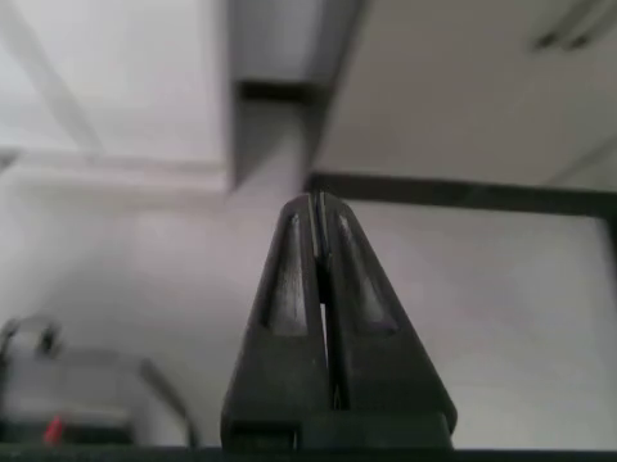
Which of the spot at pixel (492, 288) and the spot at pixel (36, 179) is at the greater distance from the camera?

the spot at pixel (492, 288)

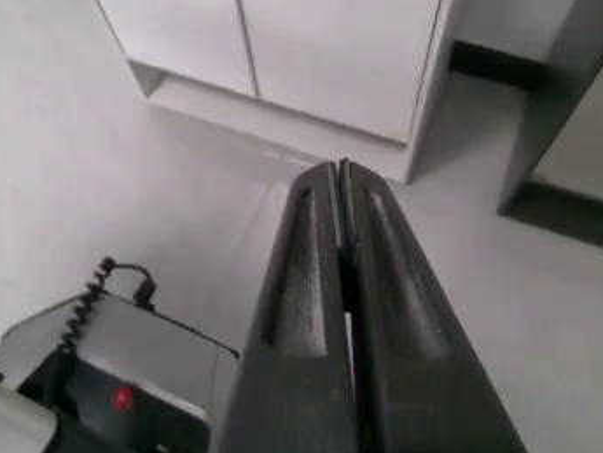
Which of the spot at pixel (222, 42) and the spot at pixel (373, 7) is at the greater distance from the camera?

the spot at pixel (222, 42)

